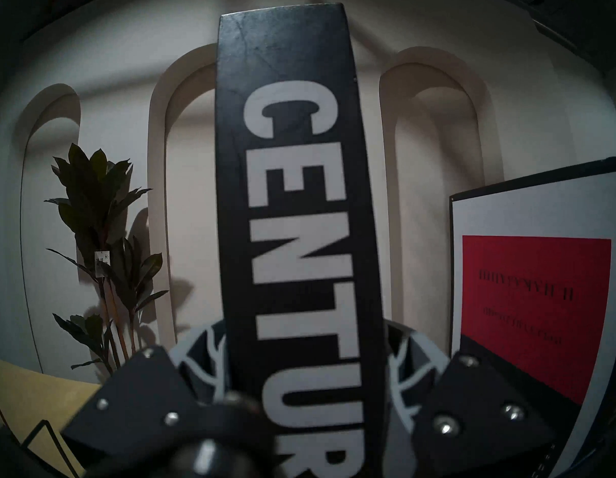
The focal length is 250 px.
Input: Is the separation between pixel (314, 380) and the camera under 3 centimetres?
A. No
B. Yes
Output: A.
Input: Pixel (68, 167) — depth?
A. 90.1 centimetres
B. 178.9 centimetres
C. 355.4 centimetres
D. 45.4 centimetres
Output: A.
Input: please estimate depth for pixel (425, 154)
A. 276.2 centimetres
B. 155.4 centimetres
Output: B.
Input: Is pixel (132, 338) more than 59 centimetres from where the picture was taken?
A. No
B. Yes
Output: B.
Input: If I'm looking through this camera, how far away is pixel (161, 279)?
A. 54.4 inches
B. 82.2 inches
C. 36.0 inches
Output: A.
